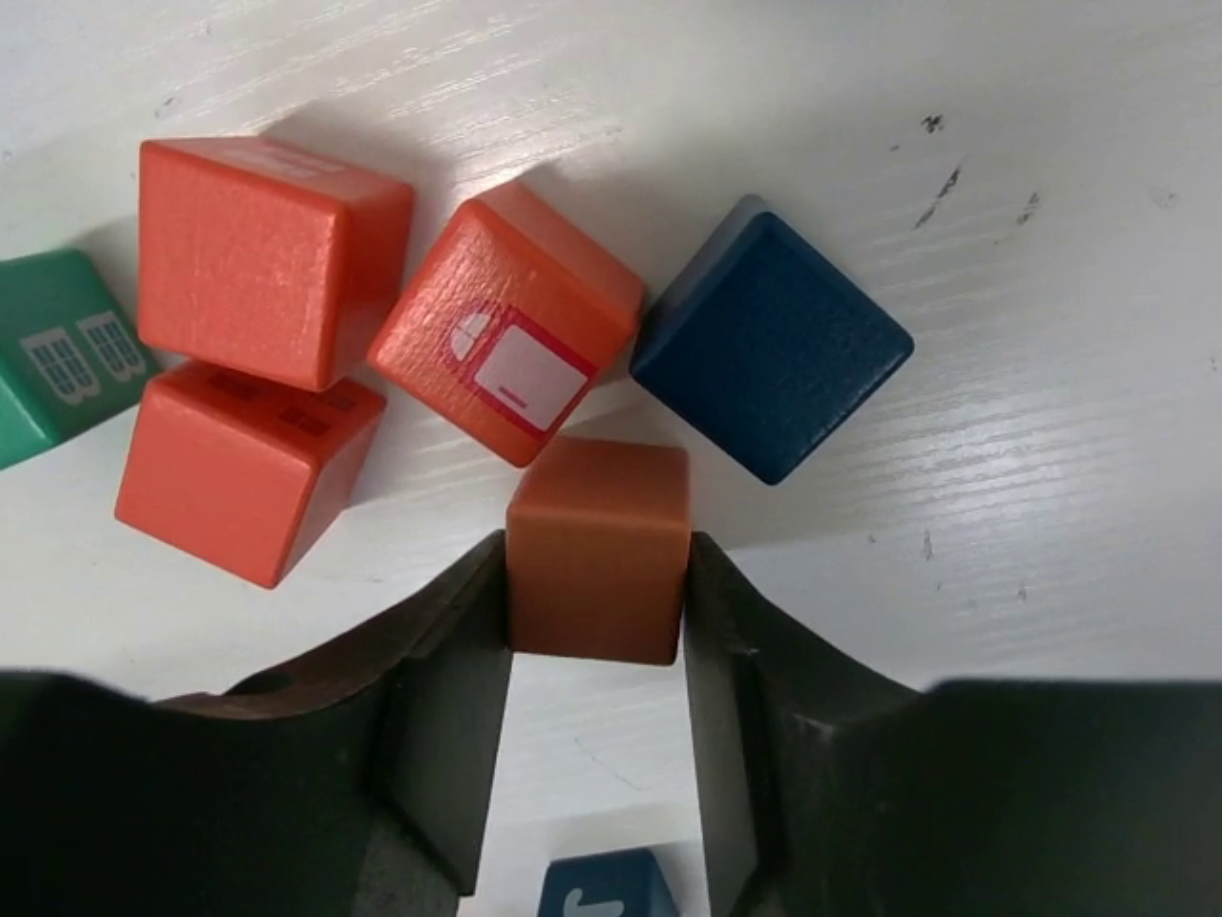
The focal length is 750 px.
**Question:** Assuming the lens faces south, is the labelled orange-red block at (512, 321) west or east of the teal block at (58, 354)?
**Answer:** West.

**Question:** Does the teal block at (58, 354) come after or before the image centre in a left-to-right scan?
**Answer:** Before.

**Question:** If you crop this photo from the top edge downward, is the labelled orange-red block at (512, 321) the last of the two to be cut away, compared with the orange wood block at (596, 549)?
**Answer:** No.

